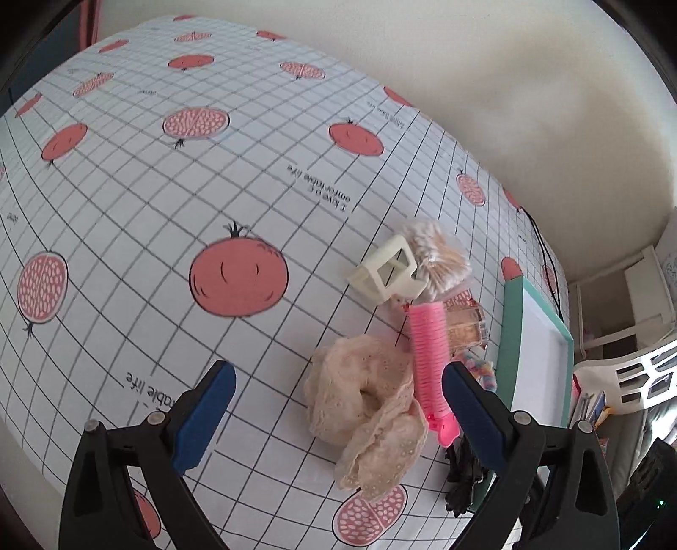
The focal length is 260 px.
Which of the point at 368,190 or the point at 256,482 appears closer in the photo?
the point at 256,482

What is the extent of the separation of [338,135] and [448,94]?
10.97 inches

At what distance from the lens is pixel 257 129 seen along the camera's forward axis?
9.25 inches

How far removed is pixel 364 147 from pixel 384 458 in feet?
1.006

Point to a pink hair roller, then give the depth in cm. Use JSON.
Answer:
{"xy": [429, 355], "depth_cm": 16.1}

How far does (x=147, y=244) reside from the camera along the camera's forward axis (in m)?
0.159

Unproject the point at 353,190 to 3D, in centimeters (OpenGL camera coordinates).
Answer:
(1.7, 10.0, -24.3)

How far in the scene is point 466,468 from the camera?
17.8 centimetres

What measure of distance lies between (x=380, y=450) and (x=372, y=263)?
0.127 metres

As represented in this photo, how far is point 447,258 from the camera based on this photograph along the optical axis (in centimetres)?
22.0

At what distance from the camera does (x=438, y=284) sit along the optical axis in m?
0.214

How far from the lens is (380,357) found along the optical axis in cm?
17.1

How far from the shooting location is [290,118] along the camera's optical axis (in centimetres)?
25.5

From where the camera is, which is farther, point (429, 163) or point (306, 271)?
point (429, 163)

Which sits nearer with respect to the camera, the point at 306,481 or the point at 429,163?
the point at 306,481

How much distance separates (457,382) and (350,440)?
0.282ft

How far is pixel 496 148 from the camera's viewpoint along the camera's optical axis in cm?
37.1

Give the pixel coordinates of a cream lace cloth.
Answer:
(359, 402)

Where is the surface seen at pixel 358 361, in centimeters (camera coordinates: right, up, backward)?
(1.4, -4.5, -16.6)
